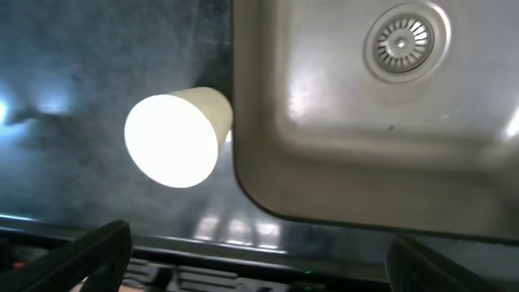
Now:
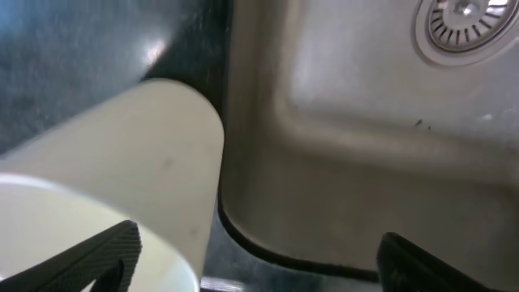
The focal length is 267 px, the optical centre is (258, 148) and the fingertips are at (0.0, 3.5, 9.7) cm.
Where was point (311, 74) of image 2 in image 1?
[301, 99]
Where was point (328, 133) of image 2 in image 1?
[322, 141]
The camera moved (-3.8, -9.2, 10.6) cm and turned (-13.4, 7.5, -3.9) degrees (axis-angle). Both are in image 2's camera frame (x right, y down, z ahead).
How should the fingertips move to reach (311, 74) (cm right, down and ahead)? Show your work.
In image 1: (301, 99)
Lens distortion: small
With the camera's turn undone = (301, 99) rotated by (13.4, -7.5, 3.9) degrees = (273, 34)
Shift in y = 34 - 74 = -40 px
Pixels from centre = 34 - 148 = -114 px
Depth = (focal length * move down - pixels from centre * move ahead) / shift = (267 * (-9.2) - (-114) * 10.6) / (-40) = (-2456.4 - (-1208.4)) / (-40) = -1248 / (-40) = 31.2 cm
Right of the camera: about 6.3 cm
Down from the camera: about -8.8 cm
From the fingertips = (right, down, depth) - fingertips = (6.3, -8.8, 31.2) - (0.0, 3.5, 9.7) = (6.3, -12.3, 21.5) cm
If I closed now, would that point be between the fingertips? no
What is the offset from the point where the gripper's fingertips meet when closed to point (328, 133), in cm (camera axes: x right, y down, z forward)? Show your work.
In image 1: (322, 141)
Lens distortion: small
With the camera's turn undone = (322, 141) rotated by (13.4, -7.5, 3.9) degrees = (290, 81)
Shift in y = 81 - 133 = -52 px
Pixels from centre = 81 - 148 = -67 px
Depth = (focal length * move down - pixels from centre * move ahead) / shift = (267 * (-9.2) - (-67) * 10.6) / (-52) = (-2456.4 - (-710.2)) / (-52) = -1746.2 / (-52) = 33.6 cm
Right of the camera: about 9.0 cm
Down from the camera: about -1.9 cm
From the fingertips = (right, down, depth) - fingertips = (9.0, -1.9, 33.6) - (0.0, 3.5, 9.7) = (9.0, -5.4, 23.9) cm
If I closed now, would that point be between the fingertips? no
